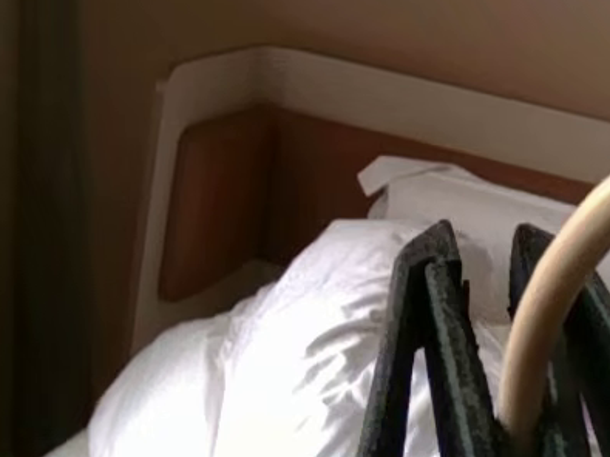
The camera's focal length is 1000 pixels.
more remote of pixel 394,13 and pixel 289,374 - pixel 394,13
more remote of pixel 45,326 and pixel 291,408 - pixel 45,326
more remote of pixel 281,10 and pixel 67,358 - pixel 67,358
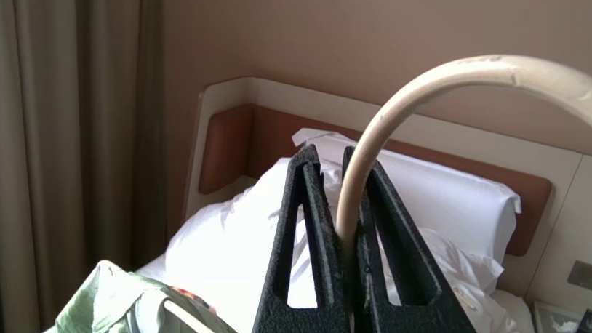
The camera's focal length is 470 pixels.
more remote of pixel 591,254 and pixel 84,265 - pixel 84,265
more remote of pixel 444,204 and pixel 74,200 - pixel 74,200
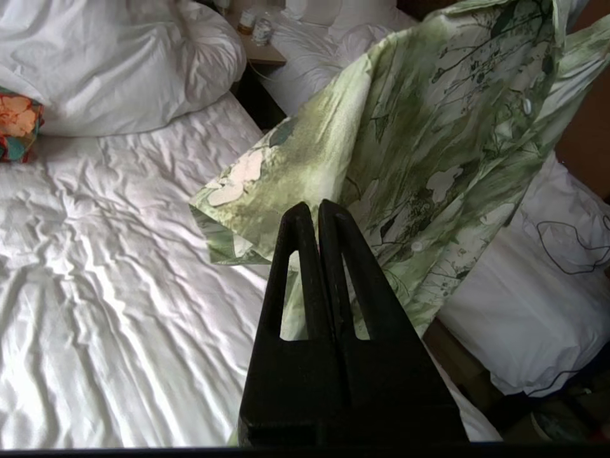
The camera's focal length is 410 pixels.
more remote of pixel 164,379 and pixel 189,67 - pixel 189,67
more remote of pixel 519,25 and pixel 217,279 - pixel 217,279
